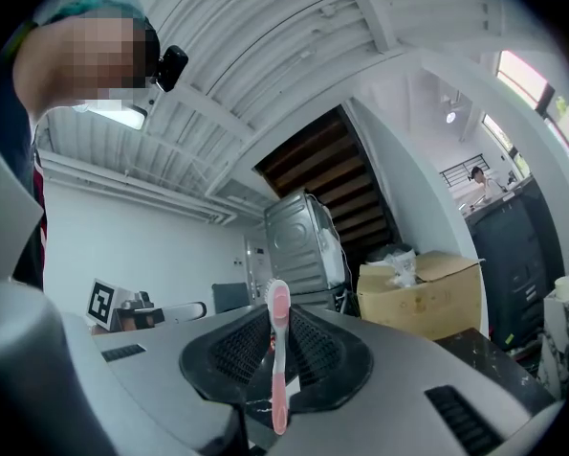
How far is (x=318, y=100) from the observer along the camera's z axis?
105.2 cm

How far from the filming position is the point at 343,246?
2.522 m

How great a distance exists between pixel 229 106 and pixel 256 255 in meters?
2.540

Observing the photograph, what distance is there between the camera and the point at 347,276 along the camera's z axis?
3.643 ft

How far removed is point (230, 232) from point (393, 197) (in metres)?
2.748

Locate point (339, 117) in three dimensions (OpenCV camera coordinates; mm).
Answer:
(601, -1208, 1303)

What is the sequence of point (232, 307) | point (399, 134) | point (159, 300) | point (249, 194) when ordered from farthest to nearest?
point (249, 194) > point (232, 307) > point (159, 300) > point (399, 134)

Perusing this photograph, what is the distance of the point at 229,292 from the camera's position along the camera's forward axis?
6.818 ft

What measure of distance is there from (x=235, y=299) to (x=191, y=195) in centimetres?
185.0

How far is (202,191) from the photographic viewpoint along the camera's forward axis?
2131mm

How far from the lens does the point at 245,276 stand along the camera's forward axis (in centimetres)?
258.1

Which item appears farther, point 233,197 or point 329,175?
point 233,197

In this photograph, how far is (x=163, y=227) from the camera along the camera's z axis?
1805 millimetres

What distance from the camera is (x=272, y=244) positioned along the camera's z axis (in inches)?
50.00

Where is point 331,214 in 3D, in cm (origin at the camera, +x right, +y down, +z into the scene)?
(70.9, -21.2, 212.6)

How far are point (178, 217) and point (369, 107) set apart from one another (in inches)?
110.21

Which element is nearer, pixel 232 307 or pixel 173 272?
pixel 173 272
